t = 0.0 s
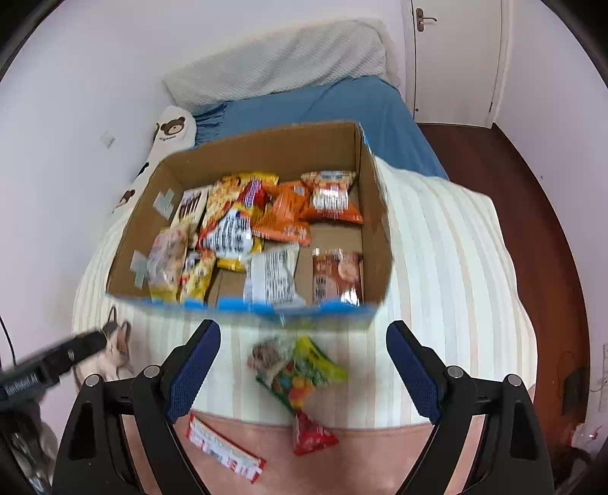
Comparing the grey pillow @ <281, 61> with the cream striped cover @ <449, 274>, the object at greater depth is the grey pillow.
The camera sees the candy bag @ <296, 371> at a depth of 9.5 inches.
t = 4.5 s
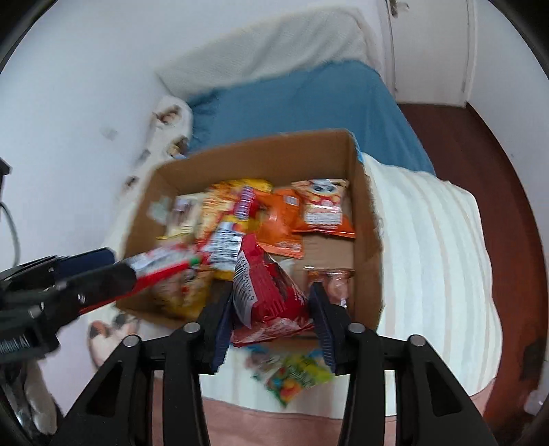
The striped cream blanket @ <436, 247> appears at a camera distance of 9.2 inches.
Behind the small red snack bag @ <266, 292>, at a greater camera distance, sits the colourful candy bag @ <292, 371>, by 5.1 inches.
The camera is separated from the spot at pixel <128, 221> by 17.6 inches.
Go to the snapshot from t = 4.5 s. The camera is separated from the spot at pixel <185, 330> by 2.9 inches.
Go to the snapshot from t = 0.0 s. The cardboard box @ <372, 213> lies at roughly 9.5 inches from the camera.
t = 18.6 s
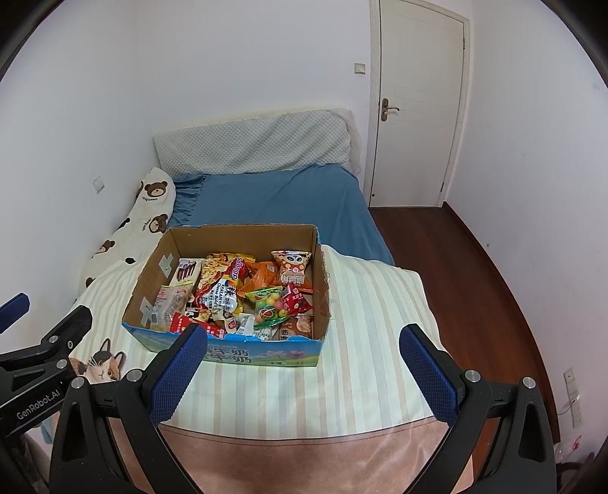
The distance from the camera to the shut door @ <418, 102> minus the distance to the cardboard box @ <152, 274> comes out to 38.3 inches.
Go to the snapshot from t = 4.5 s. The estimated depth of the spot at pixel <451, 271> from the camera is 8.4 inches.
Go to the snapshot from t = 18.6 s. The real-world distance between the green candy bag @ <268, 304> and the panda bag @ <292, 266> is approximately 3.7 inches.
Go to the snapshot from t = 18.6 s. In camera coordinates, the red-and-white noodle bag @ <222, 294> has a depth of 16.4 inches.
